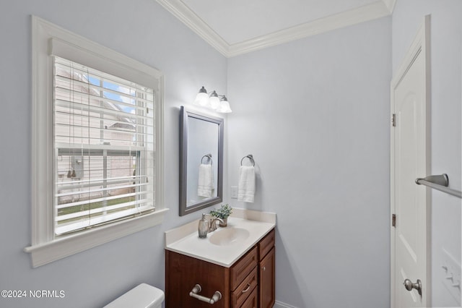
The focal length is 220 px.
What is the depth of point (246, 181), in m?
2.125
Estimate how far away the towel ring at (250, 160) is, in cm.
220.9
